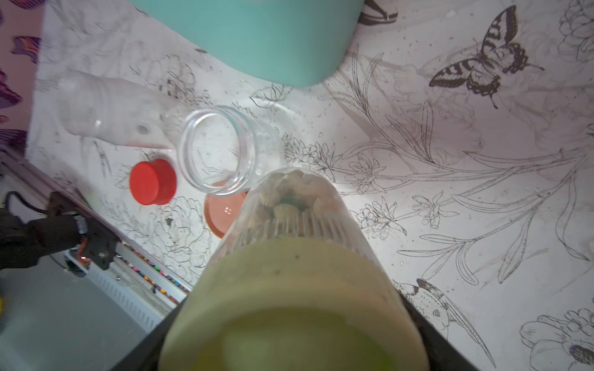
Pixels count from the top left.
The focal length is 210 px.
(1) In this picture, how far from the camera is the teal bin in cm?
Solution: 15.8 cm
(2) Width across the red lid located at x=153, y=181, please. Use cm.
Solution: 7.2 cm
